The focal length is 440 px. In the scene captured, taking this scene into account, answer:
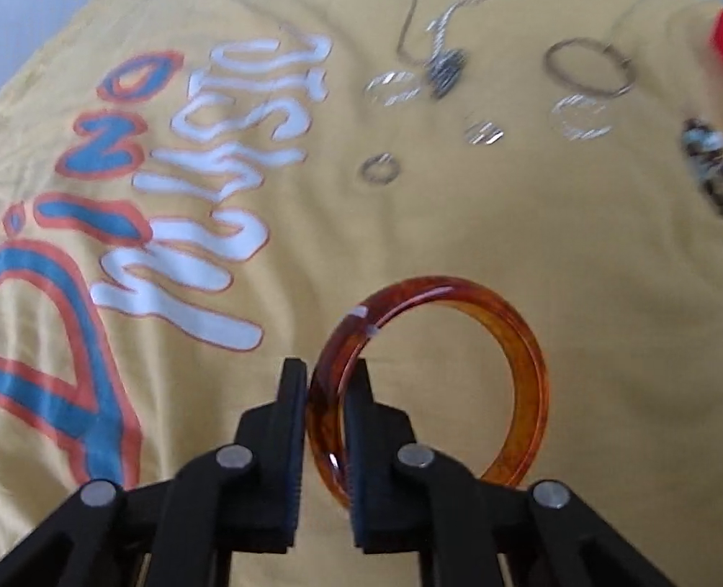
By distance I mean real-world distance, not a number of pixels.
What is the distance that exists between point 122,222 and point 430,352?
0.651ft

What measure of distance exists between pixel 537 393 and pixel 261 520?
92 millimetres

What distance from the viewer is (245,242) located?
0.23m

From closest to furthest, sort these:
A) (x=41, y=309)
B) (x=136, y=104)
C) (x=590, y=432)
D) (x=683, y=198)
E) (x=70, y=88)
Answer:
1. (x=590, y=432)
2. (x=683, y=198)
3. (x=41, y=309)
4. (x=136, y=104)
5. (x=70, y=88)

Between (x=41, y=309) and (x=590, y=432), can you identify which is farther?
(x=41, y=309)

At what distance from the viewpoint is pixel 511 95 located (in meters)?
0.26

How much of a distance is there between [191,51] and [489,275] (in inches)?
13.41

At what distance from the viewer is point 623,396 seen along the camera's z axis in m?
0.16

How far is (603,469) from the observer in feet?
0.49

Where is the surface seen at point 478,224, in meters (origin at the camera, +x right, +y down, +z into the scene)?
(0.059, -0.034, 0.217)

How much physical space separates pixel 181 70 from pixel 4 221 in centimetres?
21.0

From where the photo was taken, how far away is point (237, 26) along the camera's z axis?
353 mm

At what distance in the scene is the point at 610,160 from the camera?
0.735ft

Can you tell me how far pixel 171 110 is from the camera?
30.2 cm

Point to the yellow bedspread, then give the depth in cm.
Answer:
(260,319), 20.4 cm

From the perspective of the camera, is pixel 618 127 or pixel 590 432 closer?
pixel 590 432

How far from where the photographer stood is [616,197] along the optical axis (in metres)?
0.21

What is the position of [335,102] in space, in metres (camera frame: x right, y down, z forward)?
(-0.017, -0.129, 0.280)
